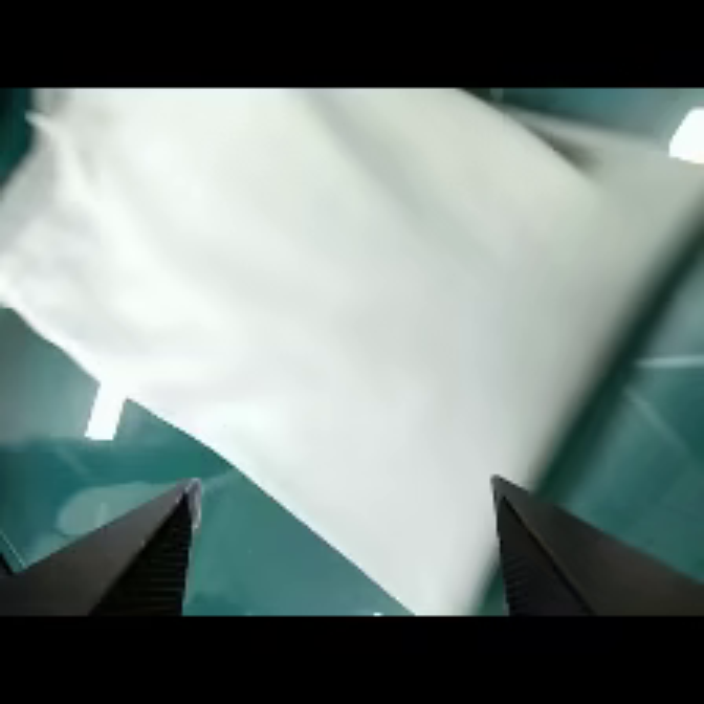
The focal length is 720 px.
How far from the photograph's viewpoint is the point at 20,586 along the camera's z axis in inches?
4.30

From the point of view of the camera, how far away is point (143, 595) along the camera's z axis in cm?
13.1

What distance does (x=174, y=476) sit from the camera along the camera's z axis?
388 mm

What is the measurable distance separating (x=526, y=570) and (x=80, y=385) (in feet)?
1.112

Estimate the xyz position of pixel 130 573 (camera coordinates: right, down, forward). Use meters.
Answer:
(-0.030, 0.031, 0.123)

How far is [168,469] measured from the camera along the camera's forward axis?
15.34 inches

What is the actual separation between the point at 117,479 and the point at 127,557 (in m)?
0.316

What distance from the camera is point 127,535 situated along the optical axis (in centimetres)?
13.1

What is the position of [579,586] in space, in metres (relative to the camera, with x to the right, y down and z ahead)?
(0.049, 0.035, 0.128)

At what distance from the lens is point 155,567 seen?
13.6cm

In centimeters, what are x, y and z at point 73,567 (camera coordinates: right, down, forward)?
(-3.8, 2.9, 11.7)

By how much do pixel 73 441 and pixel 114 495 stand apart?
0.156 feet

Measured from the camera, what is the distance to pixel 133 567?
125 mm

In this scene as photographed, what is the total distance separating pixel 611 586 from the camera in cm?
12.0

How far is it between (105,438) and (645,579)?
1.159 feet

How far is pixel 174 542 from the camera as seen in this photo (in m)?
0.146

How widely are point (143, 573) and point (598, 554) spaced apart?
82 mm
